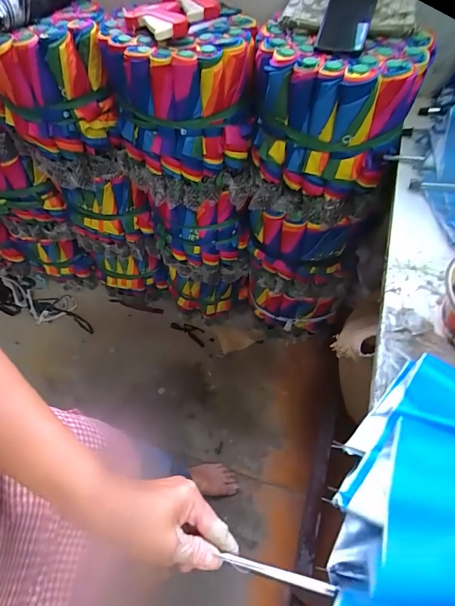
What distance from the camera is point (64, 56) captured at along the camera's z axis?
685 millimetres

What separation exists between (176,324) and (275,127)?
0.831 metres

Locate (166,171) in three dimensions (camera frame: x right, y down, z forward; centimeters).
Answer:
(-13.3, -28.5, 76.4)

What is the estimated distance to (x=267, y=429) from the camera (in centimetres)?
112.2

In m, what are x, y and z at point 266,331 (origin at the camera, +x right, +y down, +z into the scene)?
(0.141, 0.104, 1.290)

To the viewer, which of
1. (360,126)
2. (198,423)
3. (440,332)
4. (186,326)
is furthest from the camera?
(186,326)

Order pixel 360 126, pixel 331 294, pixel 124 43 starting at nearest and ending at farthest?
pixel 360 126, pixel 124 43, pixel 331 294

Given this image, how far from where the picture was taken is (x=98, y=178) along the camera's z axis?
0.887 meters

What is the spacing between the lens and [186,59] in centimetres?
59.2

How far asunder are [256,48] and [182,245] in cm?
49.1

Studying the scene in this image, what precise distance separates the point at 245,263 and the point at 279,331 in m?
0.331

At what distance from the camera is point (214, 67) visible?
56.8 centimetres

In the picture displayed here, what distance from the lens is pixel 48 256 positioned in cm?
126.9

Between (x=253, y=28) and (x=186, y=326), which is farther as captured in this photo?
(x=186, y=326)

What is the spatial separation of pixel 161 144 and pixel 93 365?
33.53 inches

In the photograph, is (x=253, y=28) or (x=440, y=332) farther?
(x=253, y=28)

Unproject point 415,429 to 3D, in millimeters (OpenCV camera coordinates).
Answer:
(172, 116, 321)

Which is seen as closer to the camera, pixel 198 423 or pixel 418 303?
pixel 418 303

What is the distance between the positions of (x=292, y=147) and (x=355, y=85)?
14.7 cm

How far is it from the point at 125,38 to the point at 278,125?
31.4 cm

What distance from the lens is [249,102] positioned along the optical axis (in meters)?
0.637

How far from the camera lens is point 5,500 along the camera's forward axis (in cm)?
32.4

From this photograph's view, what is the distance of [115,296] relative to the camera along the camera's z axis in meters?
1.401
